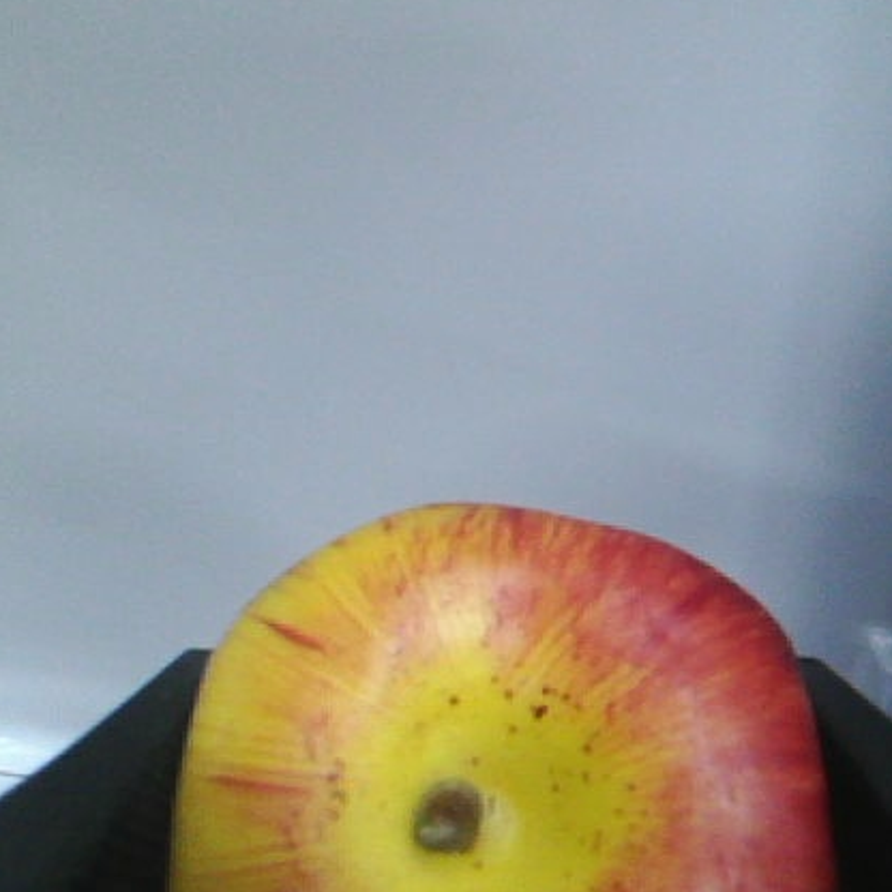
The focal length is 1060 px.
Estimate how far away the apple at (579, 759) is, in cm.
9.3
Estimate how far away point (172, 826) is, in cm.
8.6
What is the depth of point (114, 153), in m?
0.195
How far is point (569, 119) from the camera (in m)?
0.181
